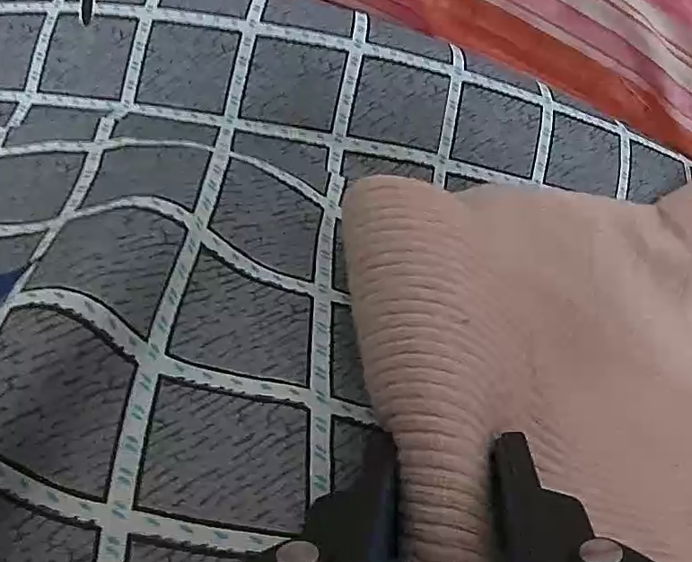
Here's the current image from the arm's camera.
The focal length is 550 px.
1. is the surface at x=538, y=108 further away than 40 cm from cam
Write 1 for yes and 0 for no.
0
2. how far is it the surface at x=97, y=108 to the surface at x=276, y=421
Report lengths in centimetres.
13.5
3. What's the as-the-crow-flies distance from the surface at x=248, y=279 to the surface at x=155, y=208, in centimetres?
3.2
